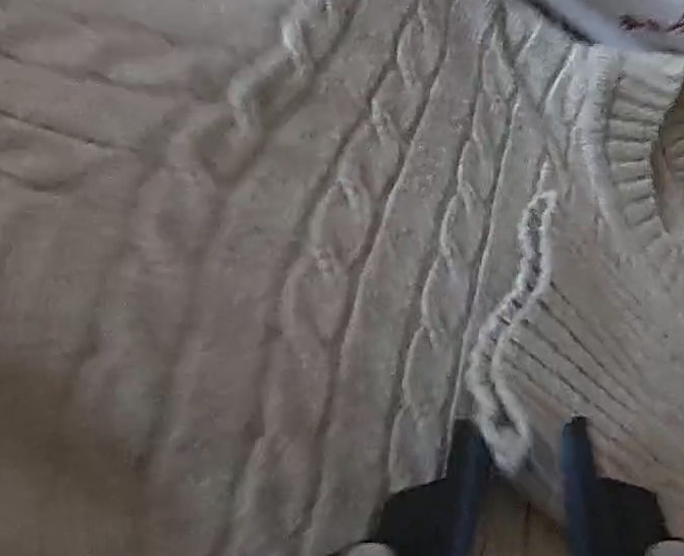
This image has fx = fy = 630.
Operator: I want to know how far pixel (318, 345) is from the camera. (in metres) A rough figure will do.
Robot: ~0.11 m
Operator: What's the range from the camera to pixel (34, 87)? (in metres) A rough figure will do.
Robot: ~0.10 m
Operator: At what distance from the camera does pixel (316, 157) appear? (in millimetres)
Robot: ~125 mm
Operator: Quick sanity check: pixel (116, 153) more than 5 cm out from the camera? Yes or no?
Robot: yes
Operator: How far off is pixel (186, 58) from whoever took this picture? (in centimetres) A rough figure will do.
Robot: ~11 cm
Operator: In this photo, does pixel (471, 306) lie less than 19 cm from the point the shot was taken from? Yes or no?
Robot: yes
